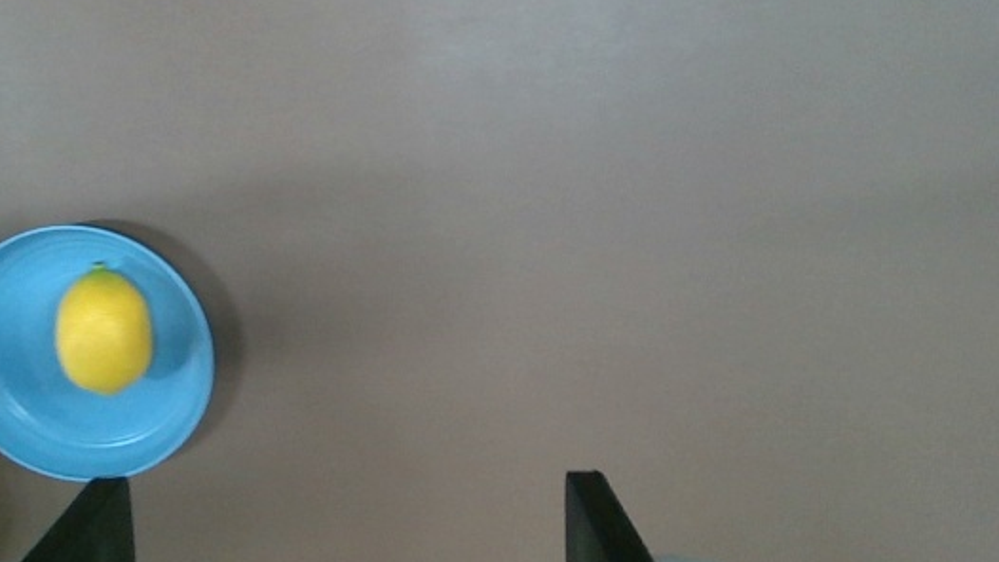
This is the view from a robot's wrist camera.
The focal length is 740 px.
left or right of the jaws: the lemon left
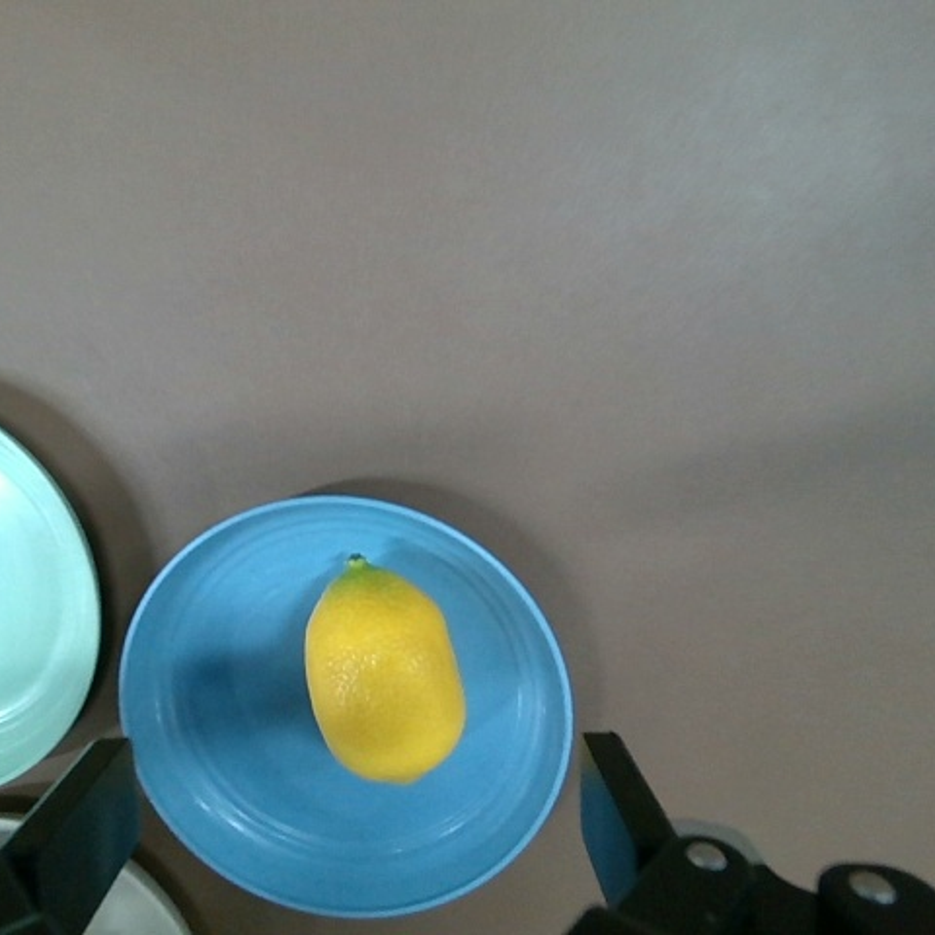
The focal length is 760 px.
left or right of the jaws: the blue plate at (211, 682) left
